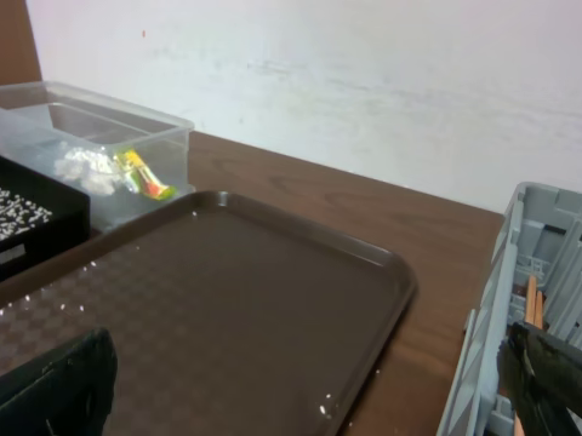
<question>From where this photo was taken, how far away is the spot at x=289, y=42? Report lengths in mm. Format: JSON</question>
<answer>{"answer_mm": 620}</answer>
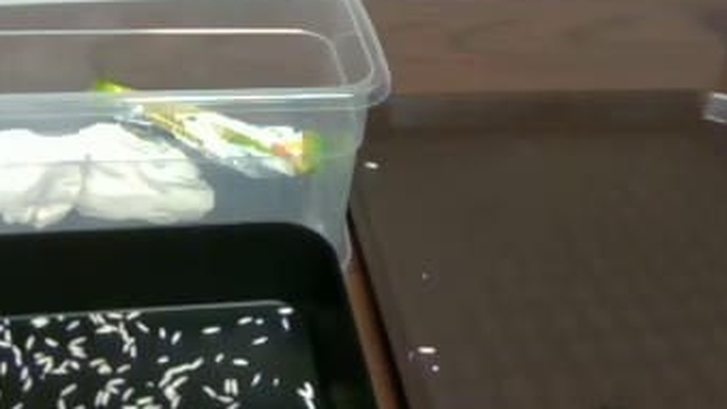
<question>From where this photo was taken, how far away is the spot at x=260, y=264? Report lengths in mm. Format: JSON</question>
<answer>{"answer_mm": 303}</answer>
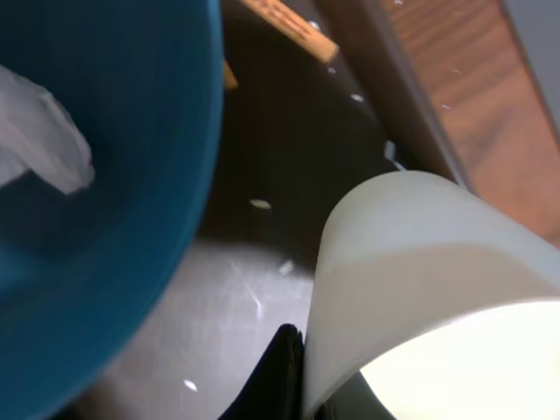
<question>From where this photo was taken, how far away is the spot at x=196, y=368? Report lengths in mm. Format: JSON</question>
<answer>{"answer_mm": 151}</answer>
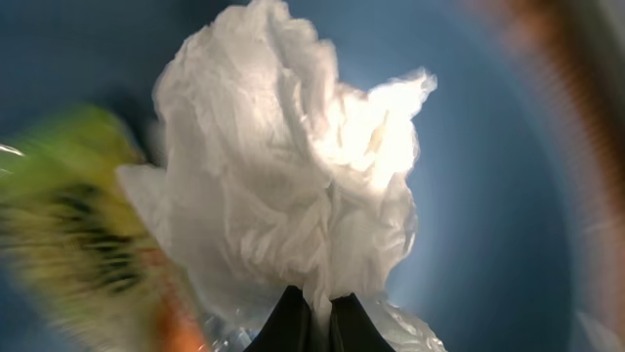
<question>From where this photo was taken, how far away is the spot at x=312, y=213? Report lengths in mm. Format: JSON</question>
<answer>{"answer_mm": 95}</answer>
